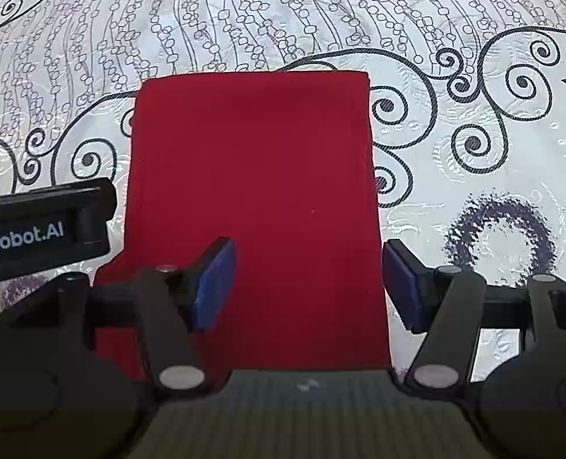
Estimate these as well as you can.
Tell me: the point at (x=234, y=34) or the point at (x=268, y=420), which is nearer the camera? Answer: The point at (x=268, y=420).
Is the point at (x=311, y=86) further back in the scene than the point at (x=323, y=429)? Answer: Yep.
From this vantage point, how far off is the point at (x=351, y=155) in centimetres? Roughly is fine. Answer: Approx. 21 cm.
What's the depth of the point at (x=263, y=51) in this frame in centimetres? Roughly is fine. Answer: Approx. 26 cm.
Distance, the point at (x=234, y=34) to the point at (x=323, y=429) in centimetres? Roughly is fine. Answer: Approx. 27 cm.
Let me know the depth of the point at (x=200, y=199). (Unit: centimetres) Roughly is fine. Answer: Approx. 21 cm.
